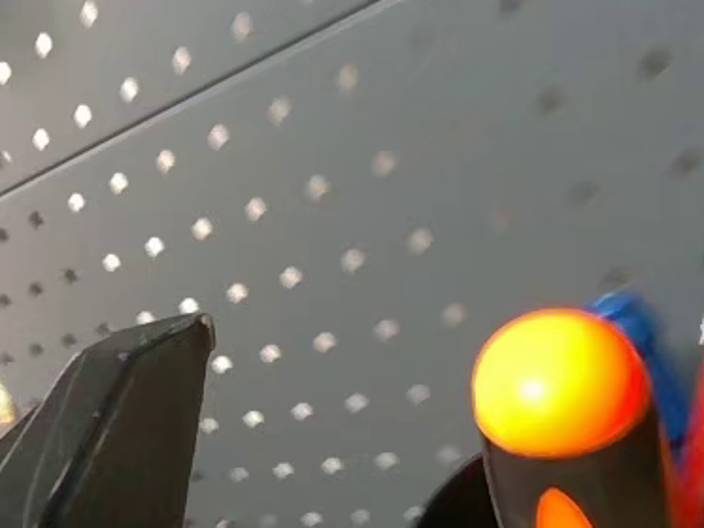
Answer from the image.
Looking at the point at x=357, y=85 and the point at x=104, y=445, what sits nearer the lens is the point at x=104, y=445.
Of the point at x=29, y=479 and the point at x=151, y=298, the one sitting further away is the point at x=151, y=298.
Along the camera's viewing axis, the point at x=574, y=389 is 4 inches out.
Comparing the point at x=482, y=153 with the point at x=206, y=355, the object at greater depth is the point at x=482, y=153.
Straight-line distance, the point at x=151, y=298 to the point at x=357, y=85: 5 inches.
